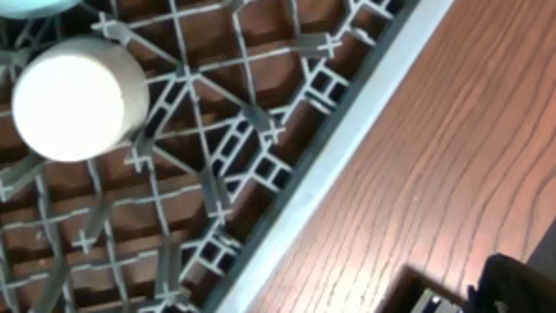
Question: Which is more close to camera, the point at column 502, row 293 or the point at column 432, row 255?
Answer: point at column 502, row 293

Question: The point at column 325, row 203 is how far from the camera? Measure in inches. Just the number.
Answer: 17.3

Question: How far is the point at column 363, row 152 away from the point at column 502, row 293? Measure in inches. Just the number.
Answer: 13.7

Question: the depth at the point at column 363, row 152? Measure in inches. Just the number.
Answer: 17.2

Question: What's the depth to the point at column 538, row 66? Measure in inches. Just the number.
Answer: 17.6

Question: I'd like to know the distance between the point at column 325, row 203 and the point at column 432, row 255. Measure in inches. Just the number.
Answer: 3.3

